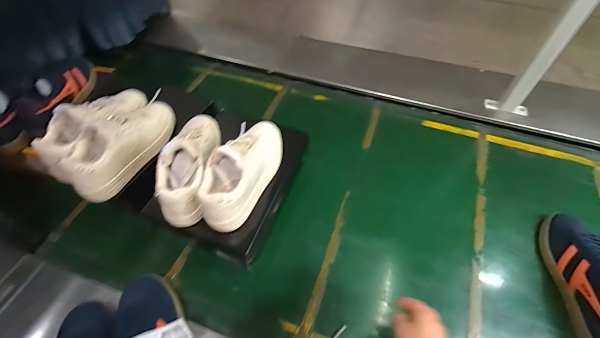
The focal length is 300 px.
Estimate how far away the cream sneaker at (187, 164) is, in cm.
58.9
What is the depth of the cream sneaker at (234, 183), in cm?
57.7
